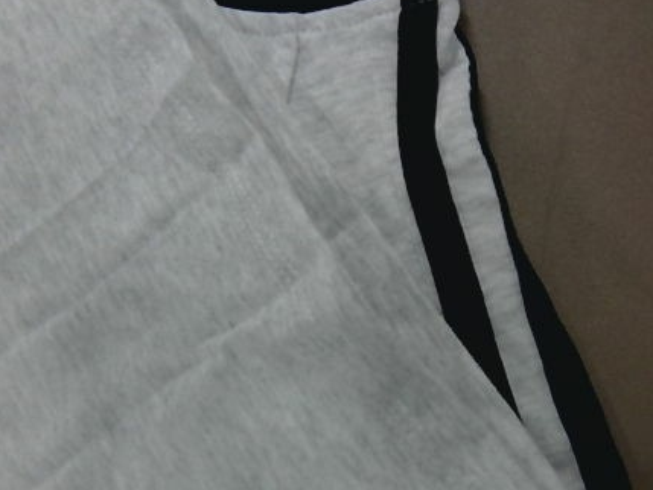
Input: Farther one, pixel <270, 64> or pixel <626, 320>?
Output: Pixel <270, 64>
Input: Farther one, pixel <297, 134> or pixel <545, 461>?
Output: Pixel <297, 134>
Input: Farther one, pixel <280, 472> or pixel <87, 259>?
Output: Pixel <87, 259>
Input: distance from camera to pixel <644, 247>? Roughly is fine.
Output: 17 cm
